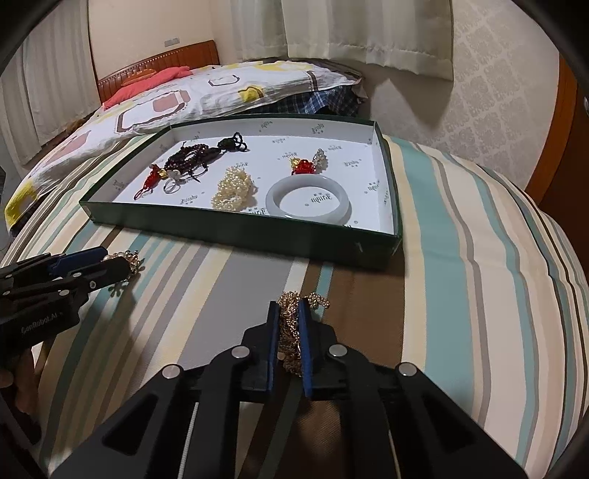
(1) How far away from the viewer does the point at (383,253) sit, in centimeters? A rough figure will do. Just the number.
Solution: 13
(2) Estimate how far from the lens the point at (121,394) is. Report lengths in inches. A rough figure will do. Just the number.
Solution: 4
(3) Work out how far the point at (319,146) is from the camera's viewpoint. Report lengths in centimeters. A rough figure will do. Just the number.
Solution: 26
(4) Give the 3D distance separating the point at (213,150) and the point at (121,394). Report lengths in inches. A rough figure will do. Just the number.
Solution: 11
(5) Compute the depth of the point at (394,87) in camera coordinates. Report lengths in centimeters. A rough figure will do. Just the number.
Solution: 58
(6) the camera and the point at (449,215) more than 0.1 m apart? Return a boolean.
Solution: true
